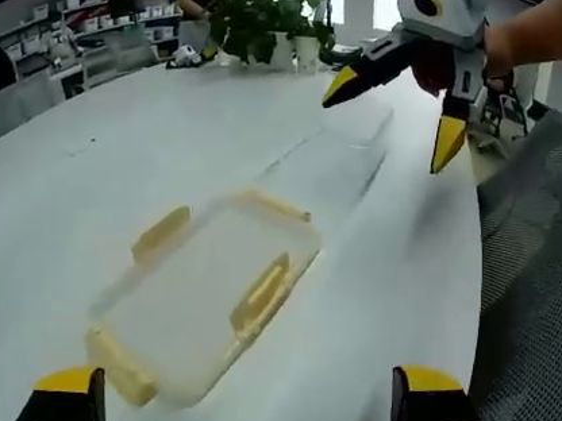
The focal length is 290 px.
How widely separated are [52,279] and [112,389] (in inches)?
5.19

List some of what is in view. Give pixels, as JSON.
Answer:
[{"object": "clear rectangular plastic container", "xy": [203, 296]}]

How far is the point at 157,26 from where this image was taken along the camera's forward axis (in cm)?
316.7

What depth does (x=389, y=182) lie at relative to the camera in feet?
1.037

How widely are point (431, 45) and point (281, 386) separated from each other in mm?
320

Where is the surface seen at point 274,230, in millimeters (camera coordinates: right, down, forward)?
(-5, 17, 248)

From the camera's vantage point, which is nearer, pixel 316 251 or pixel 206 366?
pixel 206 366

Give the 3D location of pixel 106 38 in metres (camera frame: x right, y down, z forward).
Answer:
(-1.271, -1.347, 1.572)

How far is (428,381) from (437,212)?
0.230 meters

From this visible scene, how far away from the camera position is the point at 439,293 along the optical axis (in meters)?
0.196

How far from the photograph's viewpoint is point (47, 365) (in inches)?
5.21

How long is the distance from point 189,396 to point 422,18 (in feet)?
1.149

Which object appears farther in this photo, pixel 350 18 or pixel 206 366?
pixel 350 18

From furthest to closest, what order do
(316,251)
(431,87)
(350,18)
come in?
(350,18) > (431,87) > (316,251)

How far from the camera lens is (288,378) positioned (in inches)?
5.85

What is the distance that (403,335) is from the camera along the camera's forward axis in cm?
17.0

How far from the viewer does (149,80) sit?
2.722 ft

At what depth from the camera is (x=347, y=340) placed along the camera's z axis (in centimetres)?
16.9
